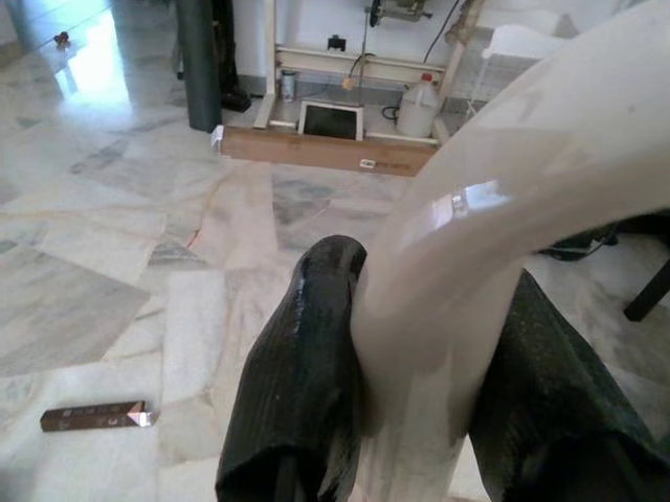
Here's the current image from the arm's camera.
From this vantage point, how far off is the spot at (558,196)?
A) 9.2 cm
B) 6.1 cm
B) 6.1 cm
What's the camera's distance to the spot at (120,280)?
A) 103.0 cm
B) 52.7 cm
A) 103.0 cm
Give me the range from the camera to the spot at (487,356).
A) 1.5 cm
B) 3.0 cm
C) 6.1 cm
C) 6.1 cm
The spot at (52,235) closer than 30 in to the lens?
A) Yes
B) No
B) No
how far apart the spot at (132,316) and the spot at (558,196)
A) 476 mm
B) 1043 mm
B) 1043 mm
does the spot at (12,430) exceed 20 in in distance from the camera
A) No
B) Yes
B) Yes
